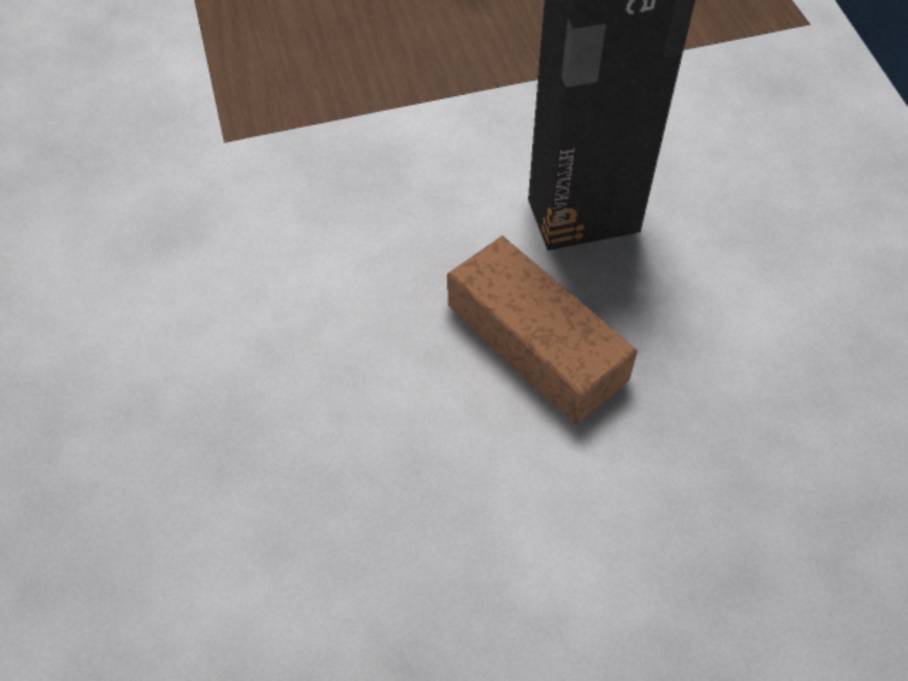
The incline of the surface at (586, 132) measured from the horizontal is 90°.
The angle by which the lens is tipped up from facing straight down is 34°.
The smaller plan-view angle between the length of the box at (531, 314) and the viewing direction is 40°.
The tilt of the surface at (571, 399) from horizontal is 90°.
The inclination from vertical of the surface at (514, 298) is 90°.
